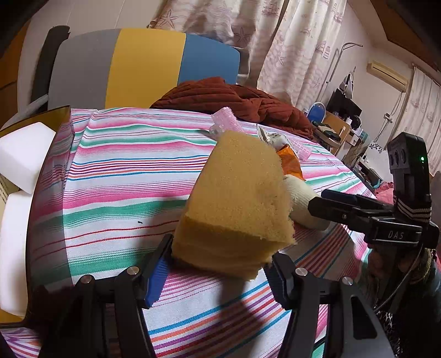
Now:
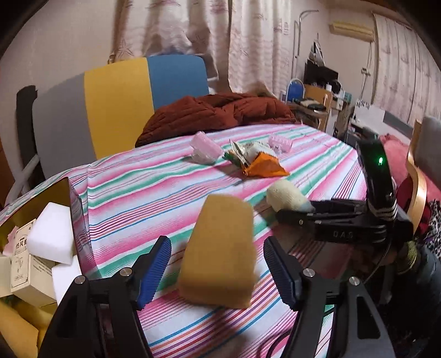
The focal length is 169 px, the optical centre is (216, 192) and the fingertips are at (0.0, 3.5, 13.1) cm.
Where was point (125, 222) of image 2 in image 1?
[116, 170]
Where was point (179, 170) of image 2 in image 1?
[193, 139]
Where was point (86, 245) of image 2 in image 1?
[60, 183]
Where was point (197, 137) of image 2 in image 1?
[222, 111]
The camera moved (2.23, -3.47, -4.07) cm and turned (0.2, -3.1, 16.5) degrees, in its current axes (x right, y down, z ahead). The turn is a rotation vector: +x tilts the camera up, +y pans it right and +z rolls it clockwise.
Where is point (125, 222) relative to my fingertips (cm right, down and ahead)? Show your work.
Match in image 1: (116, 170)
Lens distortion: too large to triangulate
Depth ~ 20.9 cm
Right of the camera ~ -12.6 cm
Down from the camera ~ 4.3 cm
From the fingertips = (right, down, depth) - fingertips = (-12.6, 4.3, 20.9) - (0.0, 3.5, 13.1) = (-12.6, 0.8, 7.8) cm
Between the fingers? no
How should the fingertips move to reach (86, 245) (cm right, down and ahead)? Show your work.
Match in image 1: (60, 183)
Lens distortion: too large to triangulate
Depth ~ 15.5 cm
Right of the camera ~ -15.9 cm
Down from the camera ~ 6.6 cm
From the fingertips = (right, down, depth) - fingertips = (-15.9, 6.6, 15.5) - (0.0, 3.5, 13.1) = (-15.9, 3.1, 2.4) cm
Between the fingers? no
